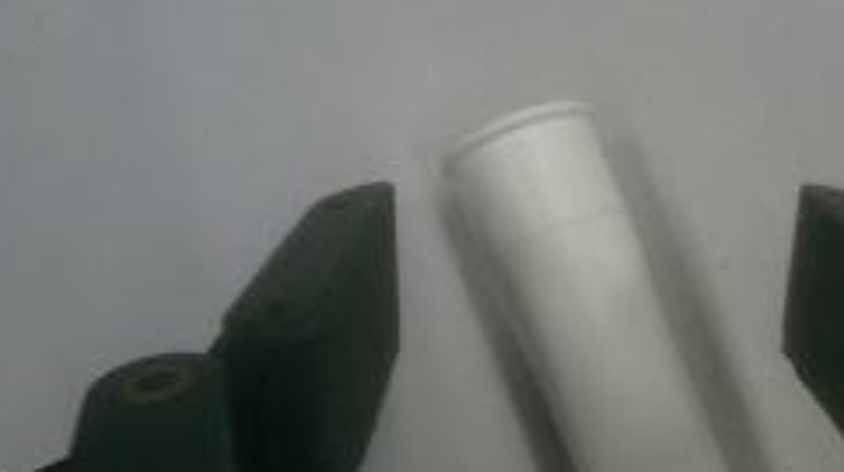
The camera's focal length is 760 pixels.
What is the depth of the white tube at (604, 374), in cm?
12.3
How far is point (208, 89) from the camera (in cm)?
14.6
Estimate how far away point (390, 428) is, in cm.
12.9
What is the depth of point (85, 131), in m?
0.145
